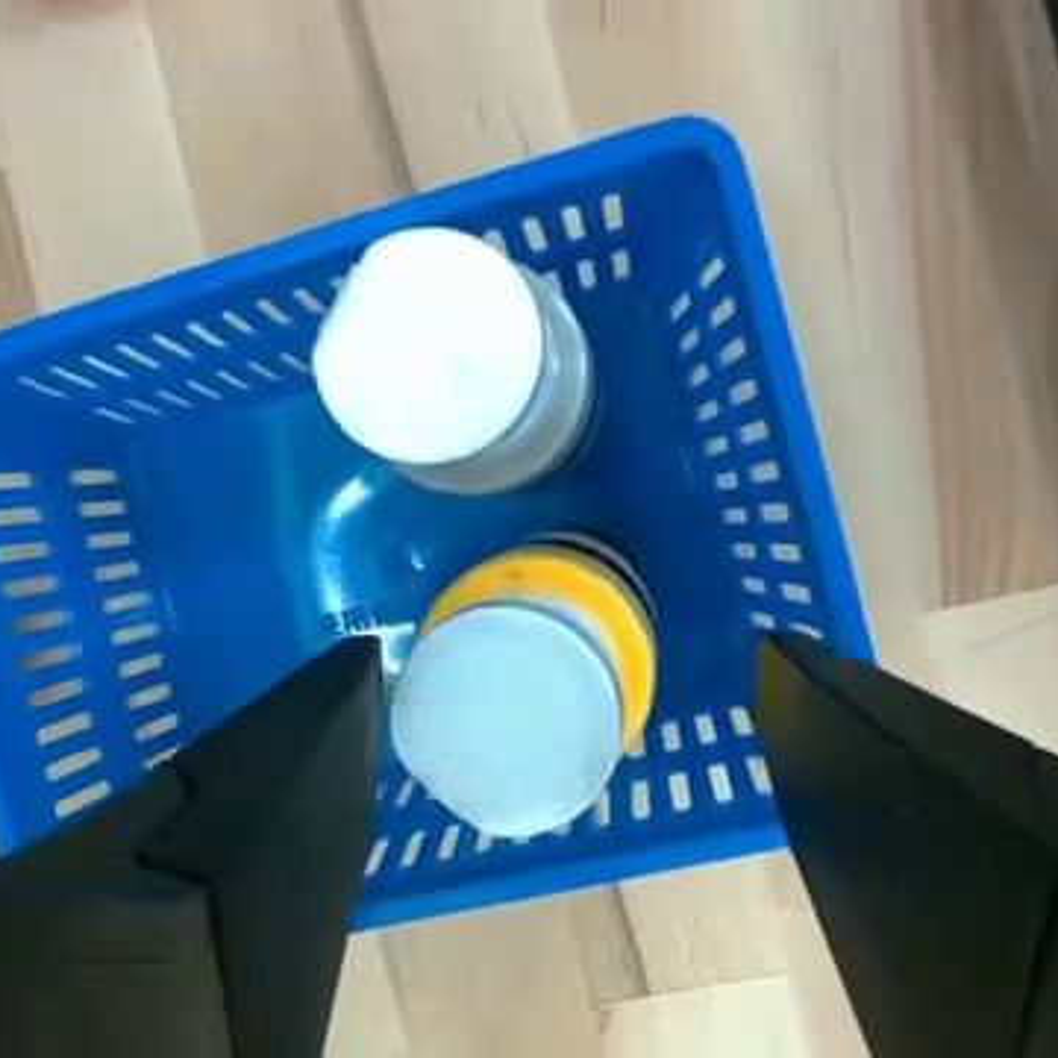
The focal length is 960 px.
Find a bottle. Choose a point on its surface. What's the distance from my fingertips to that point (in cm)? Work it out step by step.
Where the fingertips would meet: at (595, 684), depth ≈ 10.9 cm
Bottle: at (451, 362), depth ≈ 10.7 cm
Forward = object depth - fingertip depth = 10.7 - 10.9 = -0.2 cm
Right of the fingertips ≈ -1.6 cm
Down from the fingertips ≈ -3.6 cm
Total distance = √(forward² + right² + down²) = √((-0.2)² + (-1.6)² + (-3.6)²) = 3.9 cm
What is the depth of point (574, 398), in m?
0.128
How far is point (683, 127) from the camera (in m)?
0.143
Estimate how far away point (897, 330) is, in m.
0.196
